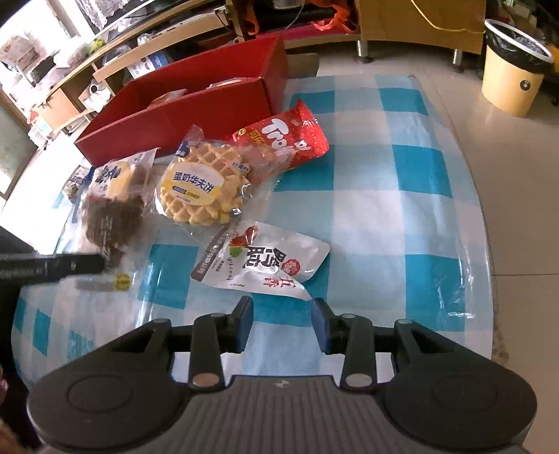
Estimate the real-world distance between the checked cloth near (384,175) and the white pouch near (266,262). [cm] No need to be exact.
13 centimeters
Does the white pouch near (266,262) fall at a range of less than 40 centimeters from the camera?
Yes
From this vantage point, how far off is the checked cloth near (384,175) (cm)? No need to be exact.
21 centimeters
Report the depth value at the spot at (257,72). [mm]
351 millimeters
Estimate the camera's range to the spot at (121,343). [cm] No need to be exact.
7 centimeters
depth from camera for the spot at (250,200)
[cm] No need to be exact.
21 centimeters
